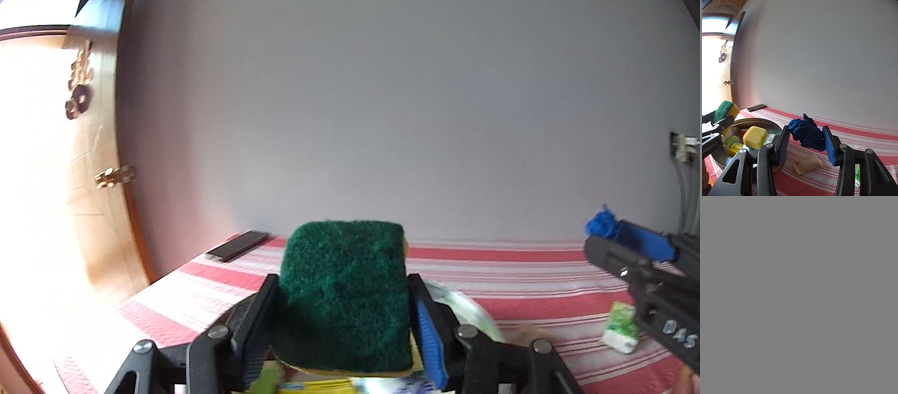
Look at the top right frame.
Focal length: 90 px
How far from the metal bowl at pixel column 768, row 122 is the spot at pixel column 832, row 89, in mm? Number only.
338
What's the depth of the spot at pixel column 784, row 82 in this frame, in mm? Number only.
591
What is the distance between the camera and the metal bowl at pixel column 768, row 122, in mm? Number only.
338
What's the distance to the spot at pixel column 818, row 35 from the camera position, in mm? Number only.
424
